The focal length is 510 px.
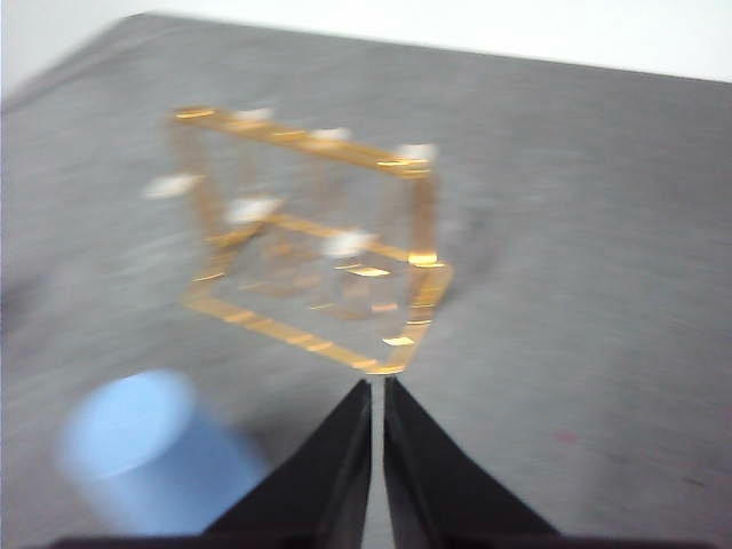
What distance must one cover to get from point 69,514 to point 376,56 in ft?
2.231

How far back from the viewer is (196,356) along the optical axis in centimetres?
47.2

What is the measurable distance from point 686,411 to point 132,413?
38.7 centimetres

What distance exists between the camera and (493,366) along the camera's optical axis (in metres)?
0.435

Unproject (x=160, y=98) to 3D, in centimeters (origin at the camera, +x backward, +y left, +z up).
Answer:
(-76.3, 31.6, 25.6)

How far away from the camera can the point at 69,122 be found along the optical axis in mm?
745

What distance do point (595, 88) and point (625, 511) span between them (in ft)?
1.714

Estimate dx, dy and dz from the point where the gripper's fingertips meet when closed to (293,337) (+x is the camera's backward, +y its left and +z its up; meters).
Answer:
(-0.350, 0.076, -0.030)

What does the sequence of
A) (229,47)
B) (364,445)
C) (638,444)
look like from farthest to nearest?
1. (229,47)
2. (638,444)
3. (364,445)

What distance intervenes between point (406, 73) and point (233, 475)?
0.599m

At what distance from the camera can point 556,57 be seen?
724mm

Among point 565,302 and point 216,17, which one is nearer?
point 565,302

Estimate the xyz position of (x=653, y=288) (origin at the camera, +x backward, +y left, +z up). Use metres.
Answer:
(-0.468, -0.251, -0.015)

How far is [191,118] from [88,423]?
25.2 centimetres

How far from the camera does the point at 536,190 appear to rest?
0.563 m

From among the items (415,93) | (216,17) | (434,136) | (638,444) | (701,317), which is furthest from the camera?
(216,17)

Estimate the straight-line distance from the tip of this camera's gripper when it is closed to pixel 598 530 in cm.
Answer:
30.8

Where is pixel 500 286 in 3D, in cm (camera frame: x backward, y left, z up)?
(-48.7, -11.8, -1.3)

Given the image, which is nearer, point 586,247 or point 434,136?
point 586,247

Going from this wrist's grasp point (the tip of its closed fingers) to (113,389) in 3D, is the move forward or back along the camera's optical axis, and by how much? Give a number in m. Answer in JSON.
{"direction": "forward", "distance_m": 0.162}

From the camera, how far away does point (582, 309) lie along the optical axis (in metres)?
0.462

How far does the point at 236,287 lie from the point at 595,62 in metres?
0.564

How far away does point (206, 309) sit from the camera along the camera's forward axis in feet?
1.659

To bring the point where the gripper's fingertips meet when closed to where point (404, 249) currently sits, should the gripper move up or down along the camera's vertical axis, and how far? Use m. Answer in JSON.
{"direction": "up", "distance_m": 0.053}

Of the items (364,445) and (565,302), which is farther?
(565,302)

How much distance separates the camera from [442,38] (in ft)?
2.548

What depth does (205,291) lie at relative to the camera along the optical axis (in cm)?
52.1
